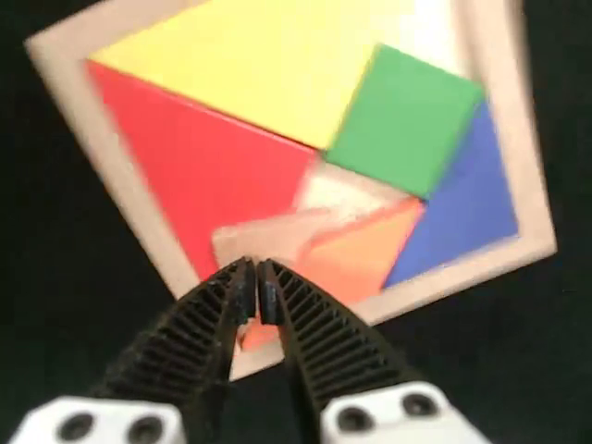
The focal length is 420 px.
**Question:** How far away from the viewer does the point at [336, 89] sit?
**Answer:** about 11.9 cm

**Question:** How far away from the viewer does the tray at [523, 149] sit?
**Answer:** about 12.8 cm

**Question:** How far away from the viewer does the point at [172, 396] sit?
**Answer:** about 8.2 cm

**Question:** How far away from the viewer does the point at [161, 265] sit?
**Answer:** about 13.5 cm

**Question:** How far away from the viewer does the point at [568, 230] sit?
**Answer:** about 14.4 cm

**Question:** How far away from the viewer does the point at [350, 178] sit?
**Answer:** about 13.0 cm

